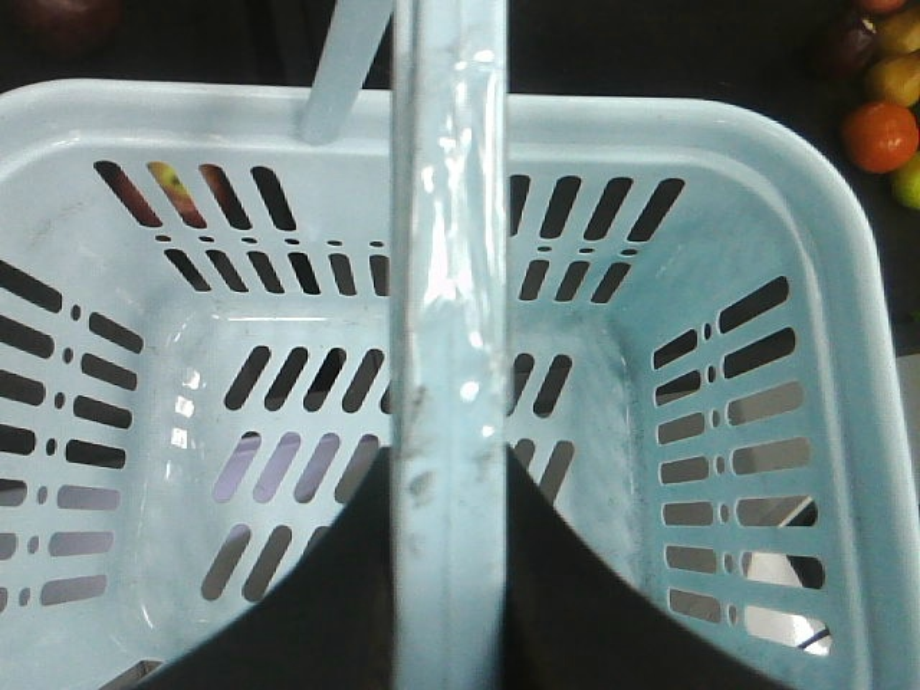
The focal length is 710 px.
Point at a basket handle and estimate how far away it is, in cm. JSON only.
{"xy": [355, 46], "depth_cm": 16.8}
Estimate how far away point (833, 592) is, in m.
0.188
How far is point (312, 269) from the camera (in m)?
0.298
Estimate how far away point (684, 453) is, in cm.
27.6
